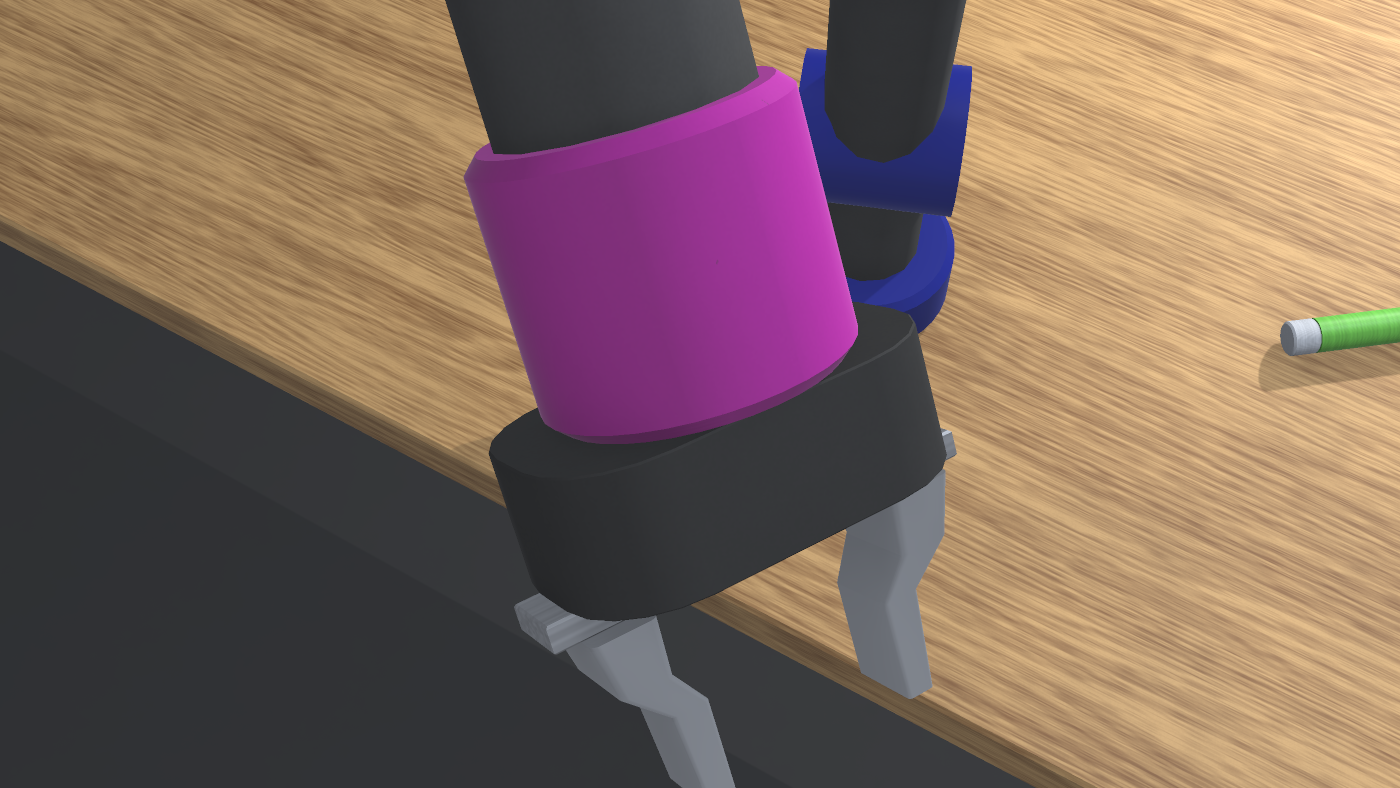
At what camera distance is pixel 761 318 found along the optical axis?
273mm

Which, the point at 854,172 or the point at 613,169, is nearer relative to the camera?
the point at 613,169

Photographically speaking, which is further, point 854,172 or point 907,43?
point 854,172

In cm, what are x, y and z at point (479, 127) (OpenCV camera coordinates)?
(-11.6, -14.1, 84.1)

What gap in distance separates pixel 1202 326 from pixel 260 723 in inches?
46.09

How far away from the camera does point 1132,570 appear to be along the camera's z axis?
0.703m

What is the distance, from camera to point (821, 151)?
0.667 meters

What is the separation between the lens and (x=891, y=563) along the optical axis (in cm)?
32.5

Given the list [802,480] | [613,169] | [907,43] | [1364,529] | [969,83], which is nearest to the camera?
[613,169]

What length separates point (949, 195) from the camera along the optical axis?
0.671m

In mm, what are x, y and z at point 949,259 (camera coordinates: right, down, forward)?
(118, -64, 753)

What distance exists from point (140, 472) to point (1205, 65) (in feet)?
4.348

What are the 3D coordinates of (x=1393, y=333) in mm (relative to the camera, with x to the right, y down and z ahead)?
(328, -29, 753)

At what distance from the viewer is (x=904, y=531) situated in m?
0.320

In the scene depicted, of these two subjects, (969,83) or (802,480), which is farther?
(969,83)

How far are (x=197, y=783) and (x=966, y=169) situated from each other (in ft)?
3.716

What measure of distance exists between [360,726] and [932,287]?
3.526ft

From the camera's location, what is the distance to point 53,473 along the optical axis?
179.3cm

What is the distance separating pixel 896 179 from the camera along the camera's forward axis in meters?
0.669

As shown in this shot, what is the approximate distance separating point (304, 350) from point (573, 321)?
522 mm

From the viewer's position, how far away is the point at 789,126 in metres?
0.276

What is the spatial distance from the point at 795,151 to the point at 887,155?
0.390 meters

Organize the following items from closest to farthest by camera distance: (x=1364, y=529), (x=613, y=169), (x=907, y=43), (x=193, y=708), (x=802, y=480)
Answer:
(x=613, y=169)
(x=802, y=480)
(x=907, y=43)
(x=1364, y=529)
(x=193, y=708)
